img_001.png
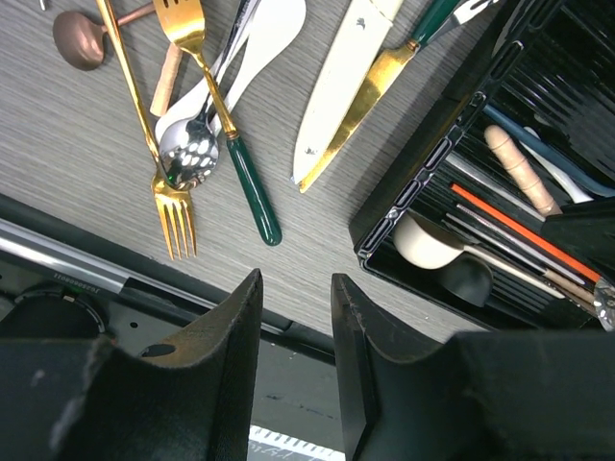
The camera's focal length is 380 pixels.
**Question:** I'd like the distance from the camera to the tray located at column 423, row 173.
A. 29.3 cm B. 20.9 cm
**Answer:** B.

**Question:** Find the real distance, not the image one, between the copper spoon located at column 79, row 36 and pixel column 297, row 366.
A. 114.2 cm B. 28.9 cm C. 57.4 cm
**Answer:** B.

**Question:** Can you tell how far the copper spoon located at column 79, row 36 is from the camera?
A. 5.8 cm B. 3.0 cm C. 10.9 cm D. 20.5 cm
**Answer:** D.

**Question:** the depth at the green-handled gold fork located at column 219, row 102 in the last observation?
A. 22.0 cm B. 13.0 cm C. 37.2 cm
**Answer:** A.

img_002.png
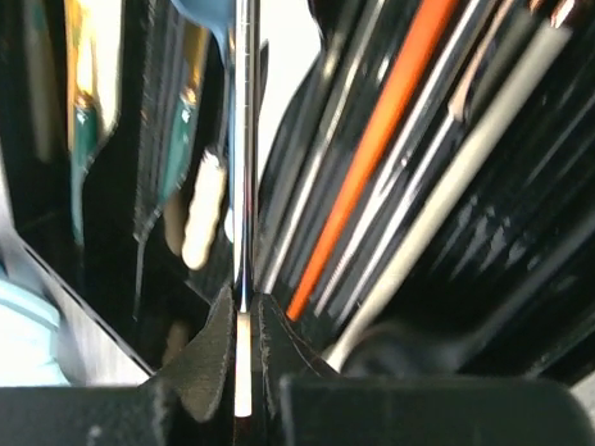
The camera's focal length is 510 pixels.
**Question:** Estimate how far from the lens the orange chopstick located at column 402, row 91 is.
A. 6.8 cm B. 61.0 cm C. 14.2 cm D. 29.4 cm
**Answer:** C.

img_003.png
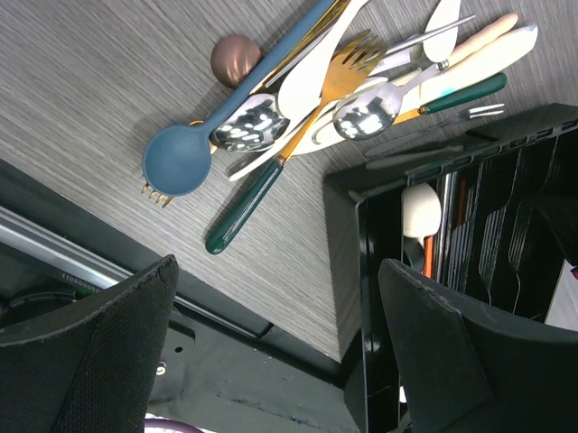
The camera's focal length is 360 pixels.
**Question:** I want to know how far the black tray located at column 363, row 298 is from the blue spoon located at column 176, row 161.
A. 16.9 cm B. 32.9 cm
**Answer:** A.

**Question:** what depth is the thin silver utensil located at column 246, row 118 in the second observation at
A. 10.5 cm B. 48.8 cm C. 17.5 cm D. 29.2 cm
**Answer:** A.

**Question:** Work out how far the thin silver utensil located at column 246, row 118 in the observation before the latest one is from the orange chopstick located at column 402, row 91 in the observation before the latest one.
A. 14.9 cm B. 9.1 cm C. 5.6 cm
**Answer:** C.

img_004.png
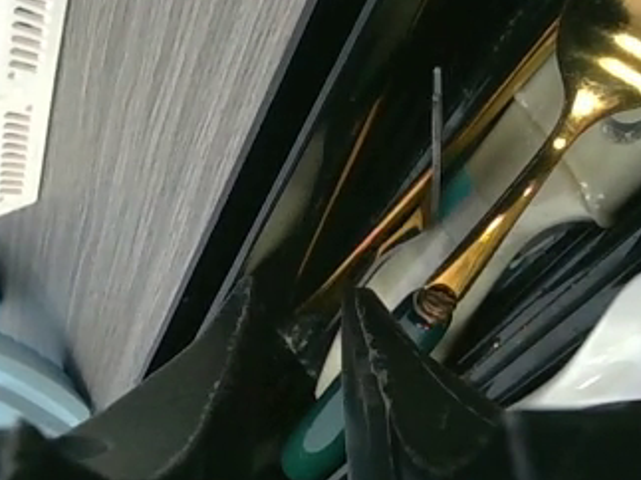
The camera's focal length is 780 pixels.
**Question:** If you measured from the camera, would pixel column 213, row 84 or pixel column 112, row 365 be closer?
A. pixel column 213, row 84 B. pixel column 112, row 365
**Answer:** A.

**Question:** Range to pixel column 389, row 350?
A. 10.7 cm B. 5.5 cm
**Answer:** A.

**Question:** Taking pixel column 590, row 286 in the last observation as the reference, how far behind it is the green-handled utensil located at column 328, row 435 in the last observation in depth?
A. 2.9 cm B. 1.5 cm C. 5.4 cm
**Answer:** C.

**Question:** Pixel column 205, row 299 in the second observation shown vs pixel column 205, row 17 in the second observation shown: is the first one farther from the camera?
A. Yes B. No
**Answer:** A.

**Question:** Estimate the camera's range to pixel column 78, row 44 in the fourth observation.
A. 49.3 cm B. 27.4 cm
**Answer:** B.

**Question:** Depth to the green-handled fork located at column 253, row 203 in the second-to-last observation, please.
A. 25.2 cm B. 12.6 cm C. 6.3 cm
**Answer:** A.

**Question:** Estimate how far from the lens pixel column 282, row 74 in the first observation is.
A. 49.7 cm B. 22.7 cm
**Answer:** B.

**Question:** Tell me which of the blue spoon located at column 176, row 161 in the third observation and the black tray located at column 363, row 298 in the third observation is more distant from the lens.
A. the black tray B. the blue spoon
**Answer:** A.

